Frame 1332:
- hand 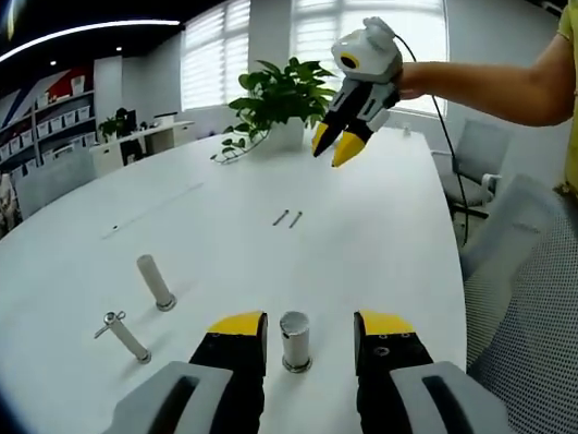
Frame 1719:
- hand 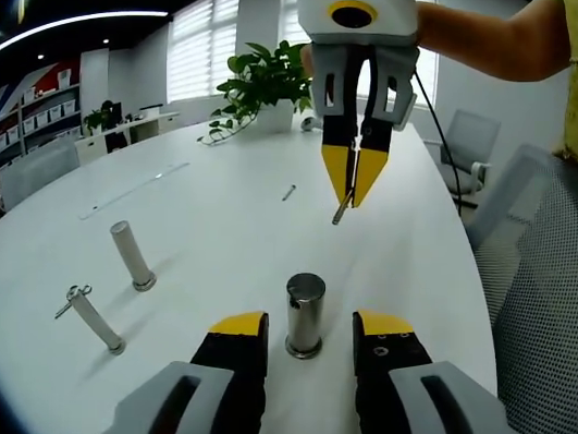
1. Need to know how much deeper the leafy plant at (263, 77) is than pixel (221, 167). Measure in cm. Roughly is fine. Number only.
19
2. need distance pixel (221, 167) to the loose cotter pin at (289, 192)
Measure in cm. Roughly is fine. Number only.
20
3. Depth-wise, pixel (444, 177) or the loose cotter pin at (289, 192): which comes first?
loose cotter pin at (289, 192)
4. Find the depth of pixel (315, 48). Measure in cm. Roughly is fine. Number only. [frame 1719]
14
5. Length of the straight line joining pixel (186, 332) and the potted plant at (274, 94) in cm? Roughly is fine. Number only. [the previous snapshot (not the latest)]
74
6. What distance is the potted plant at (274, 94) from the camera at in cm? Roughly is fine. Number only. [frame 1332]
70
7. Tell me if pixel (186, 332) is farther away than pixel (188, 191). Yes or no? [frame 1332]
no
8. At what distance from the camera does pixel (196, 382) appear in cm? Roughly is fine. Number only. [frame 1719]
5
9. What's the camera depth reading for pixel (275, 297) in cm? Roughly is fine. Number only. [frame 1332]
24
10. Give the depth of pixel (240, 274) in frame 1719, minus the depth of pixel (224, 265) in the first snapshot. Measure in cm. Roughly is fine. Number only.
-8
